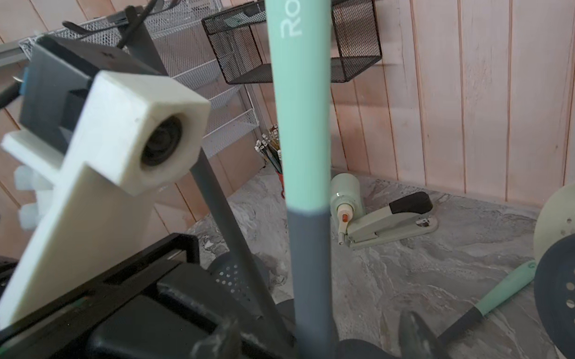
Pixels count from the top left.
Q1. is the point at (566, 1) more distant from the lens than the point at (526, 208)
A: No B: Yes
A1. A

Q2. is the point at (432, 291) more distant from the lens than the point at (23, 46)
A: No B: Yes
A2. A

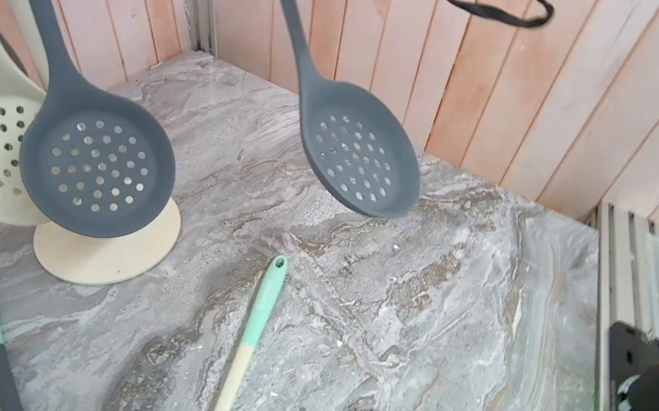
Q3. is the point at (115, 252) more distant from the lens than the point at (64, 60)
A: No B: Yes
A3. B

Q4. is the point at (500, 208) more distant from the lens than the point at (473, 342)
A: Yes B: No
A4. A

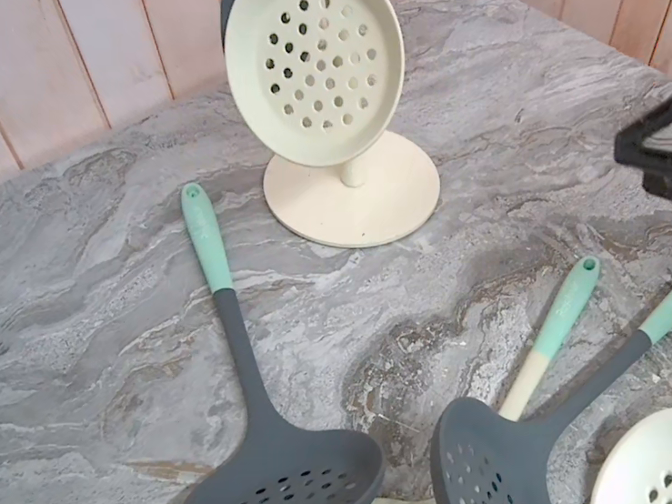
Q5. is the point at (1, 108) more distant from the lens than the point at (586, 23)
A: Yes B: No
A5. B

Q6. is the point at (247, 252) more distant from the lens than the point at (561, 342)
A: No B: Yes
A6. B

